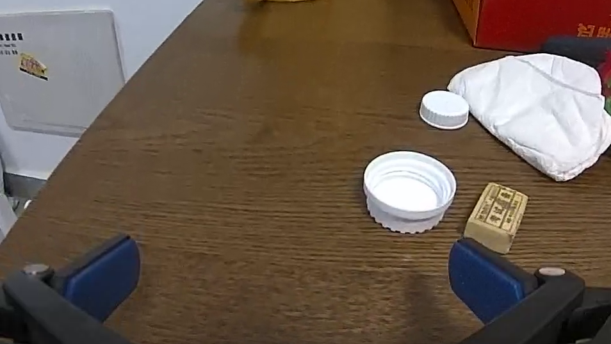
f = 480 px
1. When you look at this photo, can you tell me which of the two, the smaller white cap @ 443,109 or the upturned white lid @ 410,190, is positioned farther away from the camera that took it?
smaller white cap
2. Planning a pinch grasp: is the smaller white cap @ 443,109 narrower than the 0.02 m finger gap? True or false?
False.
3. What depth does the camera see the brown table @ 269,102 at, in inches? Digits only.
11.9
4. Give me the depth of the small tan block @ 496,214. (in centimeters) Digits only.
19.6
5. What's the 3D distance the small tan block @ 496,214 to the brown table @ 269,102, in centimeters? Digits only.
15.9
